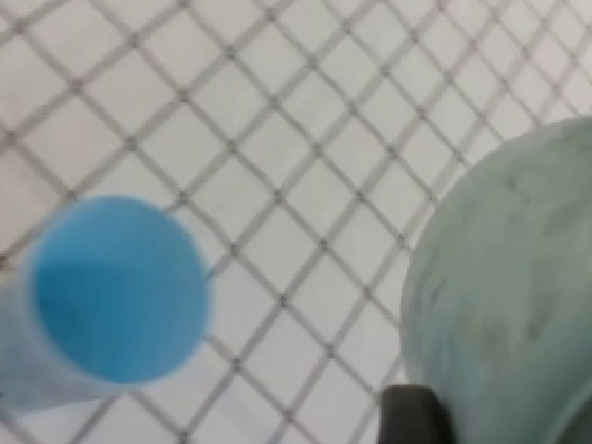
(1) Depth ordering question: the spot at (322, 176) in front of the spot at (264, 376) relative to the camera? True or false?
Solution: false
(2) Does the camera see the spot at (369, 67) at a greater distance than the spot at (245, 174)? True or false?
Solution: true
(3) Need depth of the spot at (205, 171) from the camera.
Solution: ~52.4 cm
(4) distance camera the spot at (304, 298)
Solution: ~52.7 cm
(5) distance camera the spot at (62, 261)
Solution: ~39.7 cm
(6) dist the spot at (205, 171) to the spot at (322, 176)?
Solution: ~8.4 cm
